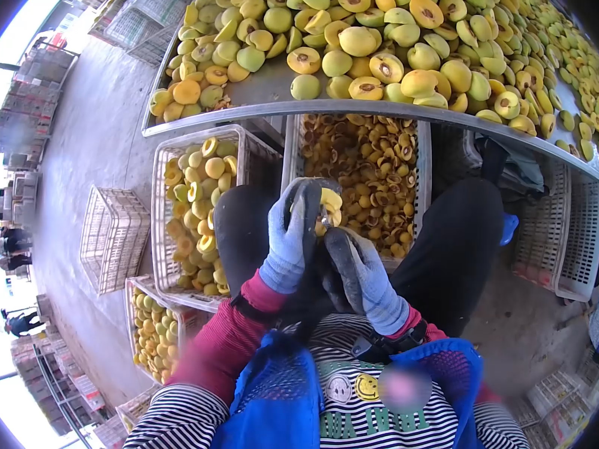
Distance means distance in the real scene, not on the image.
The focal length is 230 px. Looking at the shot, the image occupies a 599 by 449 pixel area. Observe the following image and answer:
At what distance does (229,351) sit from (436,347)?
260 millimetres

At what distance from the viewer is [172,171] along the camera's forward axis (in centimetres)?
67.2

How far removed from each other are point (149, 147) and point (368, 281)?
1323 mm

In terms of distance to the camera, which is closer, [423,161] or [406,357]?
[406,357]

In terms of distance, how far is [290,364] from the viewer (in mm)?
257

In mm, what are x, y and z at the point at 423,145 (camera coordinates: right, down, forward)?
(296, -190, 469)

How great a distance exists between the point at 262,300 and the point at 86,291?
2.314 metres

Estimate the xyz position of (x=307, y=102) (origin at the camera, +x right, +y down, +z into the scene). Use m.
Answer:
(0.015, -0.200, 0.340)

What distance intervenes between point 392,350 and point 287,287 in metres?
0.166

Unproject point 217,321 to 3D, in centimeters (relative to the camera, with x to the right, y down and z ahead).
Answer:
(-11.3, 13.4, 28.2)

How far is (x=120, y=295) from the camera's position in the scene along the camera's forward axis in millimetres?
1177

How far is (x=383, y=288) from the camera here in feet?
0.787

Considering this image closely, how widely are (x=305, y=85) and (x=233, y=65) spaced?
0.181 meters

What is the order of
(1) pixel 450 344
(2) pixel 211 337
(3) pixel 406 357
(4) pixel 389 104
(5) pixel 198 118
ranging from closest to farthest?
1. (1) pixel 450 344
2. (3) pixel 406 357
3. (2) pixel 211 337
4. (4) pixel 389 104
5. (5) pixel 198 118

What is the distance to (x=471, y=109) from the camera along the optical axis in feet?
0.924

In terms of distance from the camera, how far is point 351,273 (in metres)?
0.233

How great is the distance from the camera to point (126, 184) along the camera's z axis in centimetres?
111.9

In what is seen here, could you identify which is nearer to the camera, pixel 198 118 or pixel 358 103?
pixel 358 103

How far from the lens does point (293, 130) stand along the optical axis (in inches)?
21.24

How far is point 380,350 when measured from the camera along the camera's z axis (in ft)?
0.857

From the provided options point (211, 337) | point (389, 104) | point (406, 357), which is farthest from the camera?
point (389, 104)

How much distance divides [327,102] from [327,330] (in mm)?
356
